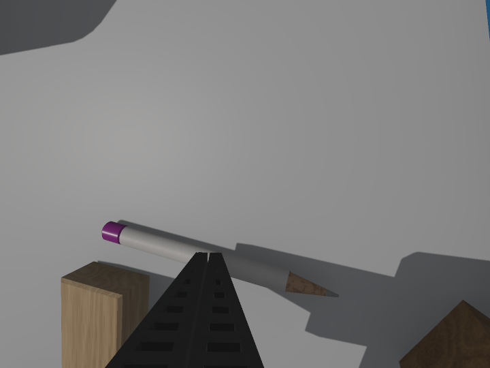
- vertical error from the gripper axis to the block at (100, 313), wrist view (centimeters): down 2.2
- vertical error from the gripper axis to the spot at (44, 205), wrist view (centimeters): up 0.5
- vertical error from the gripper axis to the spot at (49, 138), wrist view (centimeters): up 3.6
